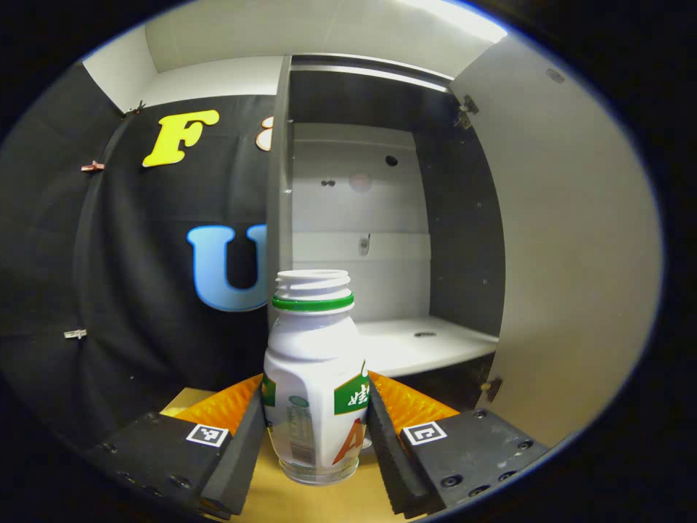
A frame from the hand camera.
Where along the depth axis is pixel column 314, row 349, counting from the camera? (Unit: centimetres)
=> About 9.1 cm from the camera.
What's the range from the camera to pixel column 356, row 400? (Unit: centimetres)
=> About 9.3 cm.
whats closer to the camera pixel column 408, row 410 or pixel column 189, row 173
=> Should be pixel column 408, row 410.
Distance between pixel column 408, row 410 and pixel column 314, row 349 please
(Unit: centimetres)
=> It comes to 6.0 cm.
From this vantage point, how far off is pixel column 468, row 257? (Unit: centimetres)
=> 43.3 cm or so.
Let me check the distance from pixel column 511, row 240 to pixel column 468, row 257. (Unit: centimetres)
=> Roughly 13.6 cm.
